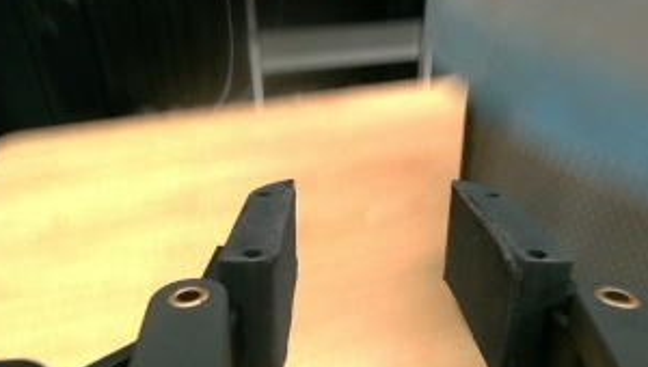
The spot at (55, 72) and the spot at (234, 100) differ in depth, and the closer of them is the spot at (55, 72).
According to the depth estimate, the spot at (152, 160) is 1.4 ft from the camera.
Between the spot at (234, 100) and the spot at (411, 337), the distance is 6.5 ft.
